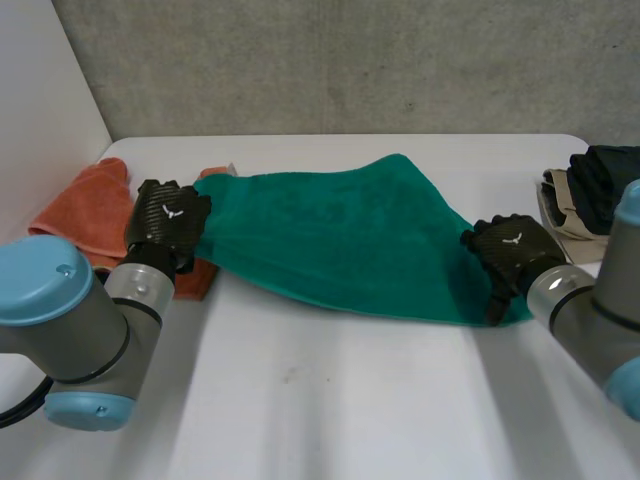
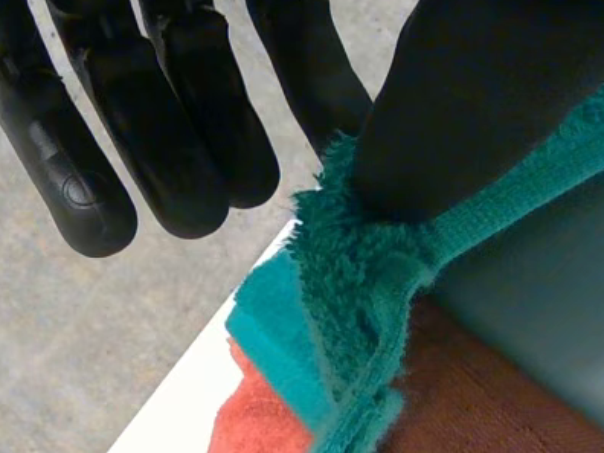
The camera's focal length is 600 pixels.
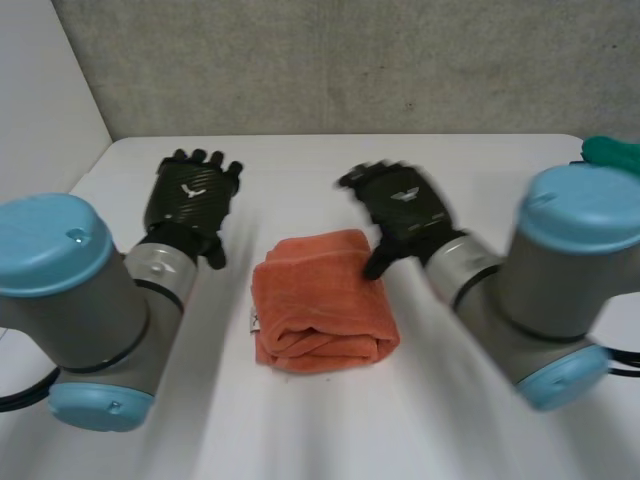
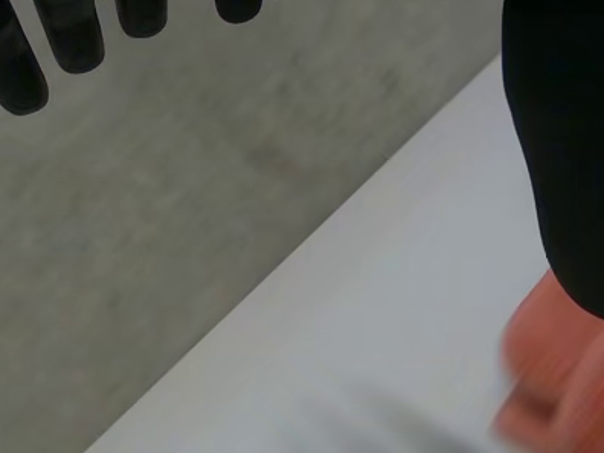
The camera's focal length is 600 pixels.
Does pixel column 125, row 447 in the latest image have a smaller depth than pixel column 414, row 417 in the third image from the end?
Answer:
No
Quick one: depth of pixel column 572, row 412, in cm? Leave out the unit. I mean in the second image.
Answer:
21.4
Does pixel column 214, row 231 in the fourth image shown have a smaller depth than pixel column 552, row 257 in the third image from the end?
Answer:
No
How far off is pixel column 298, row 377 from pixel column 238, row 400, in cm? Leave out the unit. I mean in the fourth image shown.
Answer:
6.8
